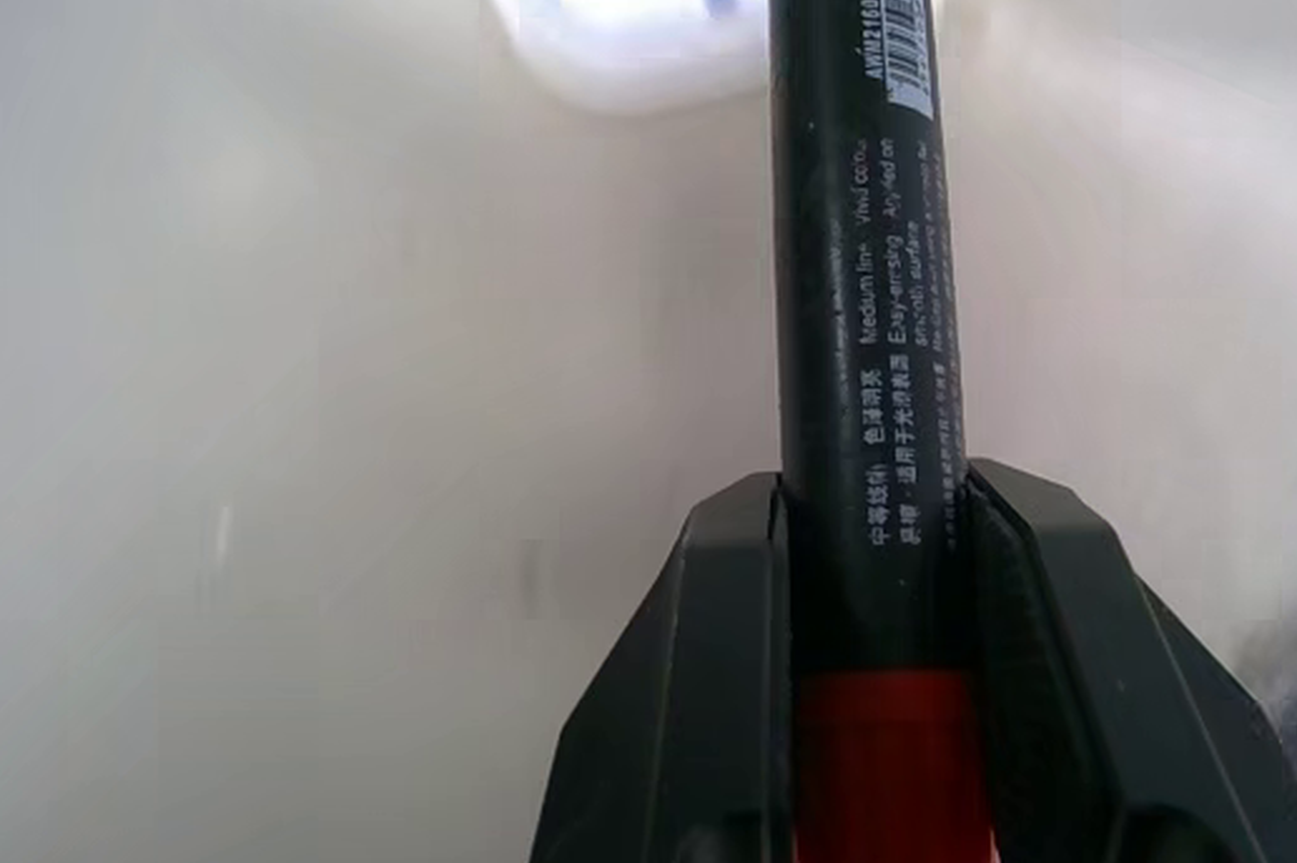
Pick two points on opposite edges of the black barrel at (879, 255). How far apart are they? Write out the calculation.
Actual size ~ 1.6 cm
Endpoints: (776, 259), (949, 253)
Apparent size = sqrt((949 - 776)**2 + (259 - 253)**2) = 173 px
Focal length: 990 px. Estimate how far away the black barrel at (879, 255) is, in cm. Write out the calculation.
Depth = focal length * actual size / apparent size = 990 * 1.6 / 173 = 9.2 cm
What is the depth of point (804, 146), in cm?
9.5
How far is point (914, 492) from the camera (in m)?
0.084
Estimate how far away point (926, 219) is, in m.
0.094
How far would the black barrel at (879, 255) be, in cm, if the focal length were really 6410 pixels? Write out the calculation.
Depth = focal length * actual size / apparent size = 6410 * 1.6 / 173 = 59.3 cm
